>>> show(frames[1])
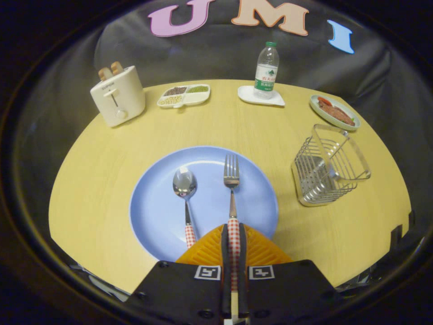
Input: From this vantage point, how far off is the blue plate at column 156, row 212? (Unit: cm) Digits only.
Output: 19.6
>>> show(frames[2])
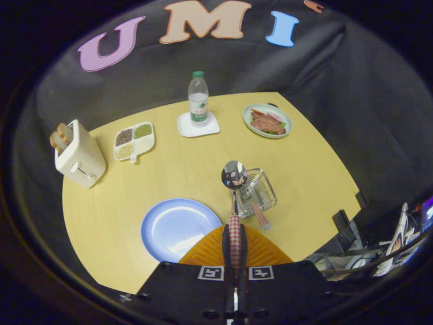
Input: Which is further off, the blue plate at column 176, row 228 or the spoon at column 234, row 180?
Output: blue plate
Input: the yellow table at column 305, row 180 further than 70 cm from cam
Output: no
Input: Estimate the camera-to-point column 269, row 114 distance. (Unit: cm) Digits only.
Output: 57.2
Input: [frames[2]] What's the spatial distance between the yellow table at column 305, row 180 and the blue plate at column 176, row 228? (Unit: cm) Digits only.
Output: 41.2
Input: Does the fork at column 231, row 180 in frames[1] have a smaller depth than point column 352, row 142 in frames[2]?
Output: yes
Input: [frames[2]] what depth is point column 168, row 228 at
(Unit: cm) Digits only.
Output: 31.6
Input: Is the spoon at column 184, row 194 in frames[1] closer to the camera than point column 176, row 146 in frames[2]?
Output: yes
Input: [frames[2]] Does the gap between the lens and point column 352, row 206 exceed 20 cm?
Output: yes
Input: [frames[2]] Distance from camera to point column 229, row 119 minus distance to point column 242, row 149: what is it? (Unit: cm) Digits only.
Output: 8.9
